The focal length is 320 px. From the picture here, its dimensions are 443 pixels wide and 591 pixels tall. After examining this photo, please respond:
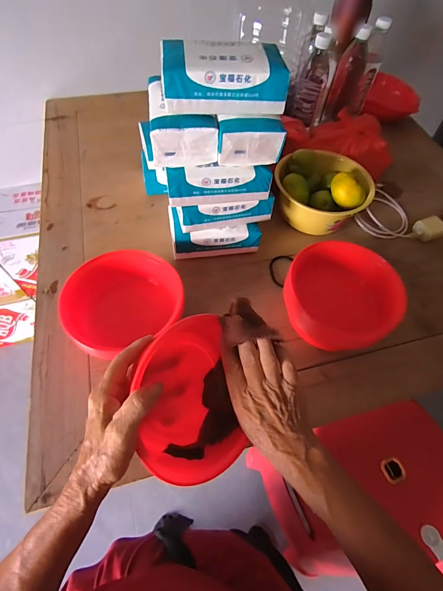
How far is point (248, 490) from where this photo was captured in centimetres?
114.7

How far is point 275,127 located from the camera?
433 millimetres

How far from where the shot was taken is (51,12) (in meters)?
0.955

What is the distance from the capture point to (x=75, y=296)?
45.7 cm

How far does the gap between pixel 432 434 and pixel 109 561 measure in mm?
607

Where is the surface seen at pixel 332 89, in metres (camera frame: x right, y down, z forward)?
(0.259, -0.481, 0.746)

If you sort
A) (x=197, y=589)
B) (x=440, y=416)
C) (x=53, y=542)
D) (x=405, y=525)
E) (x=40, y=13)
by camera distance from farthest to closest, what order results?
1. (x=440, y=416)
2. (x=40, y=13)
3. (x=405, y=525)
4. (x=197, y=589)
5. (x=53, y=542)

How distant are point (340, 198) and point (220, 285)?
27.5cm

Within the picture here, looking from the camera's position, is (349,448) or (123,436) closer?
(123,436)

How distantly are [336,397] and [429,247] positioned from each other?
1.330 feet

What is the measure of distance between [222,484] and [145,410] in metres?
1.060

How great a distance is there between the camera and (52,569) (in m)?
0.273

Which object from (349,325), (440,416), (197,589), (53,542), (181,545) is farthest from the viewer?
(440,416)

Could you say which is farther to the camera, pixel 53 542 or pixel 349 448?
pixel 349 448

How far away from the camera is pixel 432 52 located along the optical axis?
1.078 meters

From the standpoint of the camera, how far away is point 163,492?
1120 mm

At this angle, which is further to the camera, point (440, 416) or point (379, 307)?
point (440, 416)

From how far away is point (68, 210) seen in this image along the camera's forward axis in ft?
2.135

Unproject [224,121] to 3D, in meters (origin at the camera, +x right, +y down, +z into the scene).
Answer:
(0.005, -0.235, 0.433)

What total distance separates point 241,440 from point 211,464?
0.144 feet

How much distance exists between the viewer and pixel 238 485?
1.156m

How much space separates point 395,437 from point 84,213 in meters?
0.775

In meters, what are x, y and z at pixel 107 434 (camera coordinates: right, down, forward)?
(-0.096, 0.117, 0.269)
